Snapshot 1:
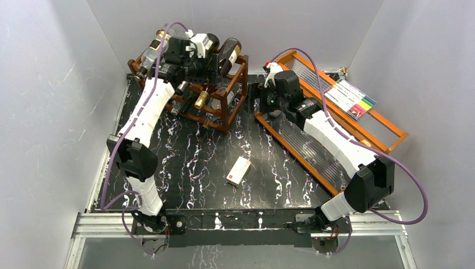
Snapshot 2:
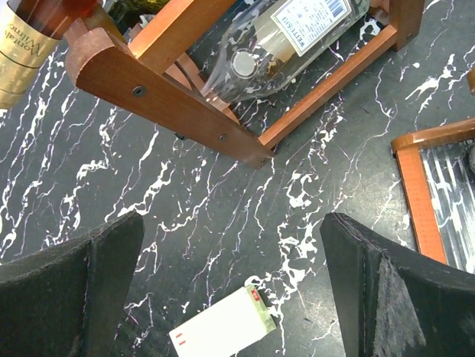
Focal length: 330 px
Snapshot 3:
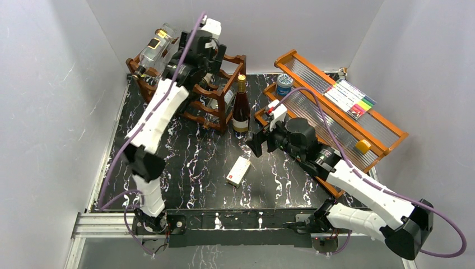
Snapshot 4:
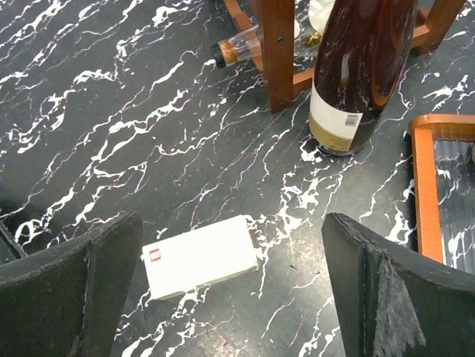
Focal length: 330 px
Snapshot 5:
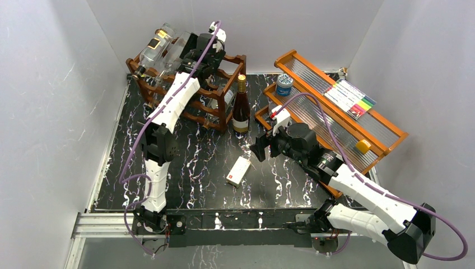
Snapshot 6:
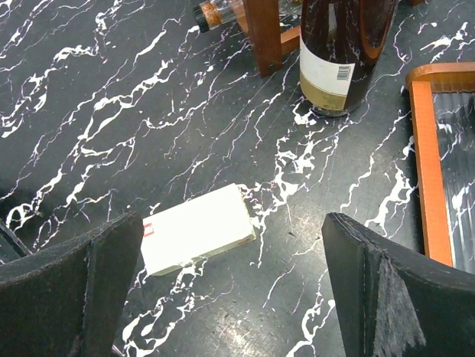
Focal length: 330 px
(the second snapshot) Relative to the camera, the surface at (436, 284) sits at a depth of 65 millimetres.
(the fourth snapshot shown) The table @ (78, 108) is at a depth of 468 millimetres.
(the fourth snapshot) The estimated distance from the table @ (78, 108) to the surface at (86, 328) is 432 millimetres.
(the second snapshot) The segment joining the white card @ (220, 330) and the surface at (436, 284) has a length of 335 millimetres.
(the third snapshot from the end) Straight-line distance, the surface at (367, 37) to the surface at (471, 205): 240 millimetres.
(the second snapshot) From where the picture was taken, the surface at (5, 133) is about 615 millimetres away.
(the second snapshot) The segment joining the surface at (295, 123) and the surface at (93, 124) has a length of 336 millimetres.
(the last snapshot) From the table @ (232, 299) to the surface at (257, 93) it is 233 millimetres.
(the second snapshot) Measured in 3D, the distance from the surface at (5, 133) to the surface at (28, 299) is 669 millimetres.
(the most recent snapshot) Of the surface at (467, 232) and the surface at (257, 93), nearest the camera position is the surface at (467, 232).
